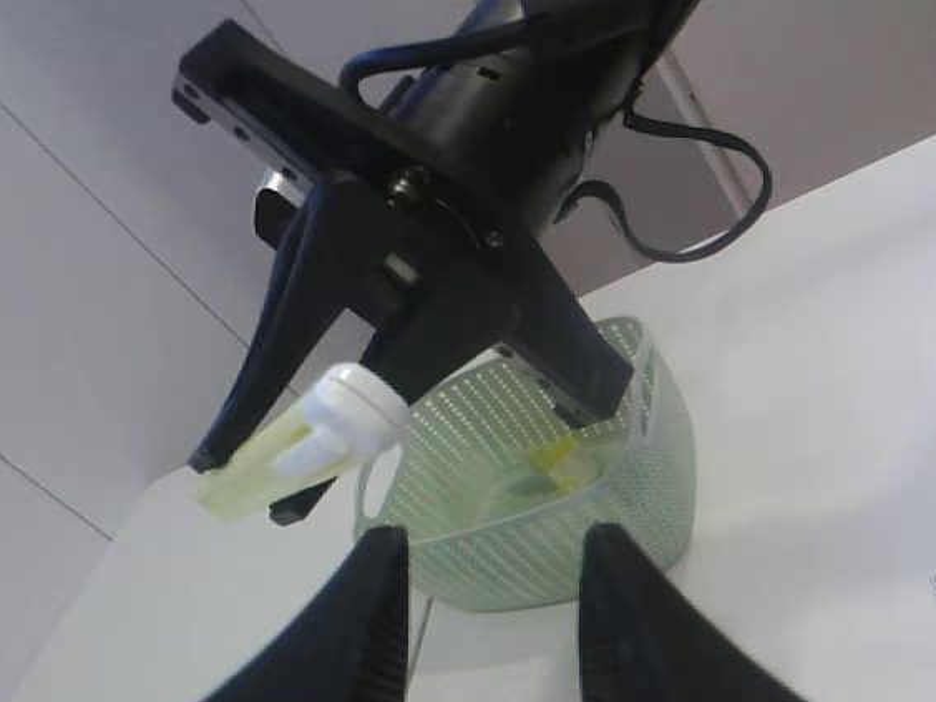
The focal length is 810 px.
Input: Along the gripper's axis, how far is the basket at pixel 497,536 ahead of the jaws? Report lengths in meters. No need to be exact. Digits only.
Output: 0.28
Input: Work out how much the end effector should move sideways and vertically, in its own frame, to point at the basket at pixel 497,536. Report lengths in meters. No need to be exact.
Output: right by 0.01, down by 0.17
